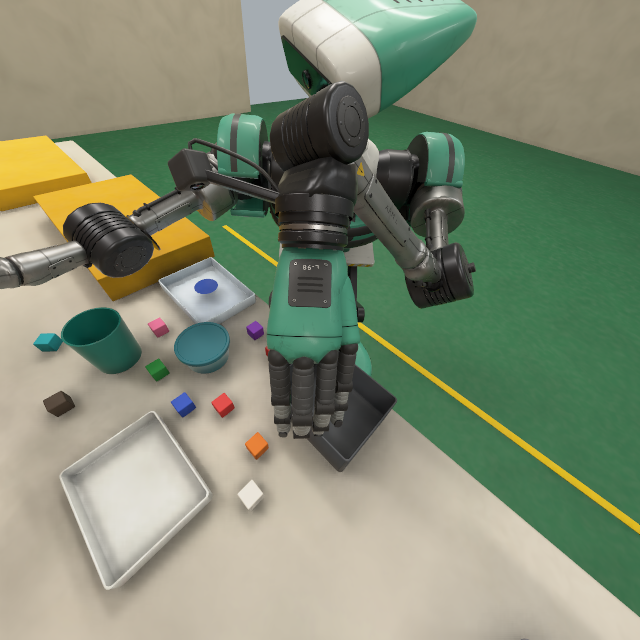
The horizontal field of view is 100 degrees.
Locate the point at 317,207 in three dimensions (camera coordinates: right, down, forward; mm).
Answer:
(-2, -82, 194)

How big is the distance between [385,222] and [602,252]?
3564 mm

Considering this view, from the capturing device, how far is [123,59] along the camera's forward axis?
329.0cm

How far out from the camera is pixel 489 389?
1491 millimetres

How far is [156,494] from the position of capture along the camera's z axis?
1.333 feet

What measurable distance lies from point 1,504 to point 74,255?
1.239 feet

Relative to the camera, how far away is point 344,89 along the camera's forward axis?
7.09 inches

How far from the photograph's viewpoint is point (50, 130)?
3188 mm

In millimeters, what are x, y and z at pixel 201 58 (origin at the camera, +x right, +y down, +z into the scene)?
(-1710, -3773, 3831)

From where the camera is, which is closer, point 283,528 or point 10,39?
point 283,528

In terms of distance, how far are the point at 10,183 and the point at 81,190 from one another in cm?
23.9

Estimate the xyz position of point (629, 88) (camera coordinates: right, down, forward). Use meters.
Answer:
(4.516, -3.378, 3.874)

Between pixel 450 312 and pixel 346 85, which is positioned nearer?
pixel 346 85

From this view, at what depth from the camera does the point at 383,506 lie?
1.388ft

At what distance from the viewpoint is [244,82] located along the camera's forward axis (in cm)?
441.0

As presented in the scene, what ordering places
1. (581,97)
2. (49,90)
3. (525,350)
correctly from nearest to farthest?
(525,350) → (49,90) → (581,97)

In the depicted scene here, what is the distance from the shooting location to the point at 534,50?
4293 millimetres

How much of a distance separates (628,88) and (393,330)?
18.811 feet

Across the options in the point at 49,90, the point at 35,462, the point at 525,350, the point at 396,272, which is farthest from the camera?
the point at 49,90

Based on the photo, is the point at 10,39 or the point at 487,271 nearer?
the point at 487,271

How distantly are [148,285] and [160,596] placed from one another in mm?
613

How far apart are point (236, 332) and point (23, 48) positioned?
456.3 centimetres

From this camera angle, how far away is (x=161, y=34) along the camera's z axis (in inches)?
134.06
